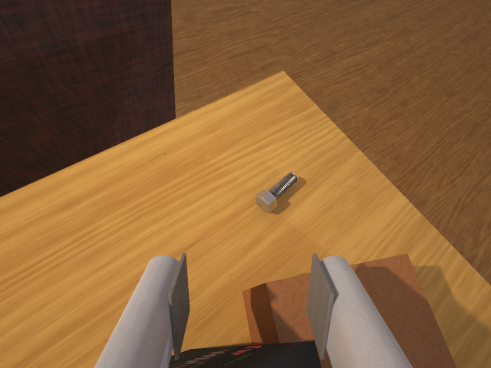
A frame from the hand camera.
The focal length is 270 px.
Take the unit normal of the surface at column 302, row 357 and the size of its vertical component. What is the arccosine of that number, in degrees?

~31°

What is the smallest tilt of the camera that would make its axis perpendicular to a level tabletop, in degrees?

~28°

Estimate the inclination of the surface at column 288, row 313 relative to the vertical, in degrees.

~90°

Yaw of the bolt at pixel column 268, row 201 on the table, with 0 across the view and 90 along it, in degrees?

~45°

